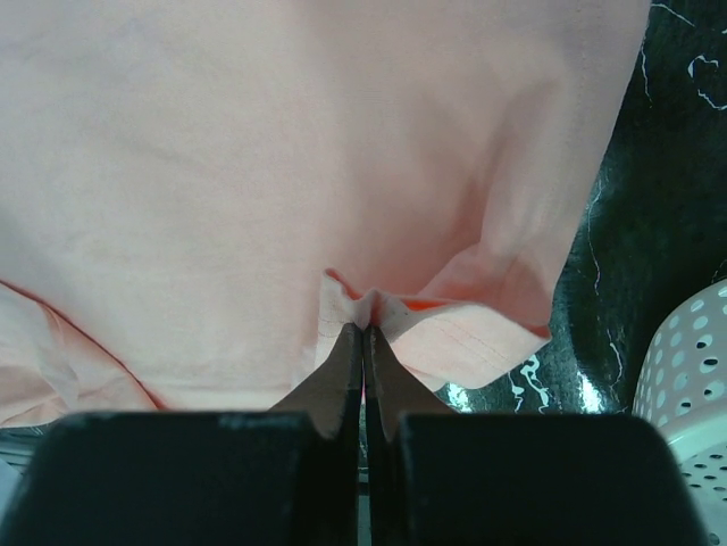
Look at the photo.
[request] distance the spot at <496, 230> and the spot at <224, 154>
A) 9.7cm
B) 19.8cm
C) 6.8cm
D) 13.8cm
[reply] D
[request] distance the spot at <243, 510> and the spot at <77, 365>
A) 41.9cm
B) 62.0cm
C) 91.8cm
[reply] A
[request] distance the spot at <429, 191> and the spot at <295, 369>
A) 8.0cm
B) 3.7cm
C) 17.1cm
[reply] C
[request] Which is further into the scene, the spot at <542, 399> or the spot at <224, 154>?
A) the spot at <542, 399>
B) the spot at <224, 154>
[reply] A
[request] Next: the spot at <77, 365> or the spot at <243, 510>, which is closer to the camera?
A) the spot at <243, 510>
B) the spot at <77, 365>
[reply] A
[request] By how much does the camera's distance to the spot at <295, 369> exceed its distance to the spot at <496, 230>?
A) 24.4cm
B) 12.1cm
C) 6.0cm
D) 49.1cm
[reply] B
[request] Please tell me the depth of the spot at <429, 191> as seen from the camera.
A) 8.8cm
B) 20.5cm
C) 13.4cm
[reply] B
